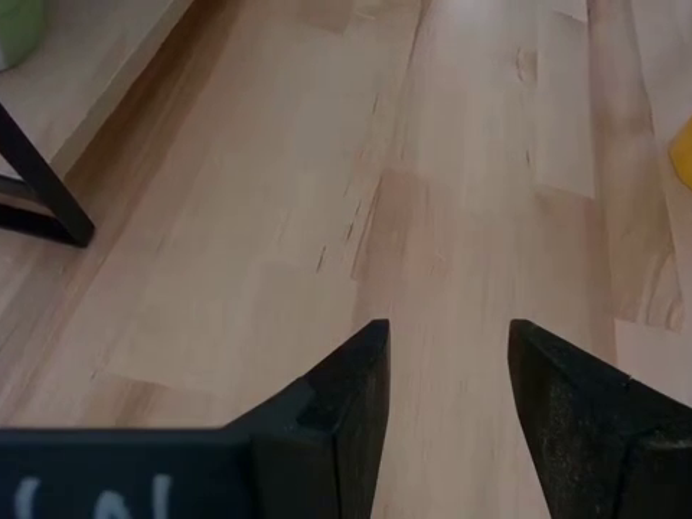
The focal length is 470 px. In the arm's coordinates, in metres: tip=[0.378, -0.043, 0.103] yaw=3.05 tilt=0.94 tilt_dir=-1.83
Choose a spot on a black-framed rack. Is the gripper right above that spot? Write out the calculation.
Black-framed rack: at (62, 225)
Going straight down, the gripper lands at: (382, 444)
Offset right in the image ≈ -0.140 m
Offset up in the image ≈ 0.072 m
Image right, in the arm's axes = (cos(yaw), sin(yaw)) = (cos(3.05), sin(3.05)) = (-0.996, 0.091)
Image up, in the arm's axes = (-sin(yaw), cos(yaw)) = (-0.091, -0.996)
Move = offset right × image right + offset up × image up = -0.140 × (-0.996, 0.091) + 0.072 × (-0.091, -0.996) = (0.133, -0.084) m
Target = tip + move = (0.378, -0.043) + (0.133, -0.084) = (0.511, -0.127) m
Distance to move = √(0.133² + (-0.084)²) = 0.157 m
Lined up (within 0.02 m)? 0.157 ≥ 0.02, so no
